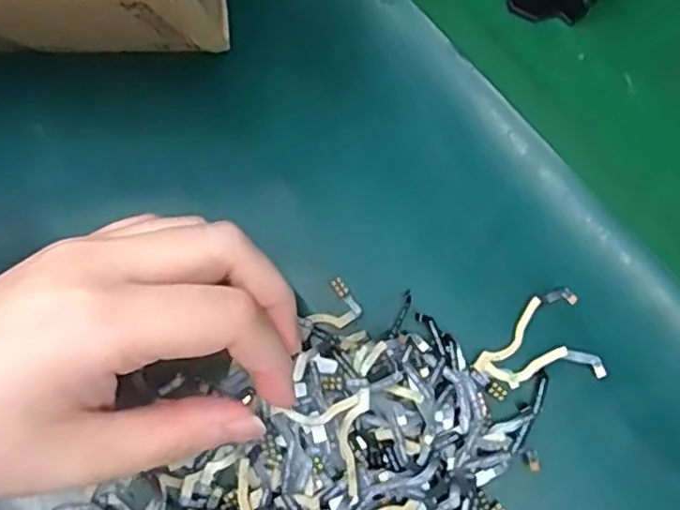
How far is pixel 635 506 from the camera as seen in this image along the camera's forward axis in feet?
0.803

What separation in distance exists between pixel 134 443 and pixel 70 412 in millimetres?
21

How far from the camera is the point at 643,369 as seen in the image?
0.253 metres

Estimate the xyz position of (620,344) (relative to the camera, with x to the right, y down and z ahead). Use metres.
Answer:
(0.110, 0.035, 0.255)

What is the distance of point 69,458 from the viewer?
0.194m

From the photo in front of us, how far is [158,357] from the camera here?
7.41 inches

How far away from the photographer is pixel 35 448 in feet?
0.621

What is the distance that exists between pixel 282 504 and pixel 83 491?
2.96 inches

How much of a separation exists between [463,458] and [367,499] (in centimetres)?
3.8

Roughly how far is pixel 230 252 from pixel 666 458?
181 mm

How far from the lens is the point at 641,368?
0.829 feet

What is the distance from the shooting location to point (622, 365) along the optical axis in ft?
0.832

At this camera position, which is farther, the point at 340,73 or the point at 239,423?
the point at 340,73

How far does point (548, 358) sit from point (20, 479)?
18.5cm

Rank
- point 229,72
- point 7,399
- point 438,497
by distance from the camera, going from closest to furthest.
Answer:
point 7,399
point 438,497
point 229,72

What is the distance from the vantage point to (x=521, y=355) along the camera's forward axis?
25.3cm

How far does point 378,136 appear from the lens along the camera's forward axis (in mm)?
283

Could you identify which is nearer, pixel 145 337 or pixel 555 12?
pixel 145 337

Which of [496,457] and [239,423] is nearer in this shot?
[239,423]

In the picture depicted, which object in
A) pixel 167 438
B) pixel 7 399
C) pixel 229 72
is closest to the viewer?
pixel 7 399

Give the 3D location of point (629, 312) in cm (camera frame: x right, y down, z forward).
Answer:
(11.4, 2.3, 25.6)

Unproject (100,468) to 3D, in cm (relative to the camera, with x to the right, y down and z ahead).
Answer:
(-7.1, 6.4, 19.8)

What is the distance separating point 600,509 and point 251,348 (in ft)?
0.491
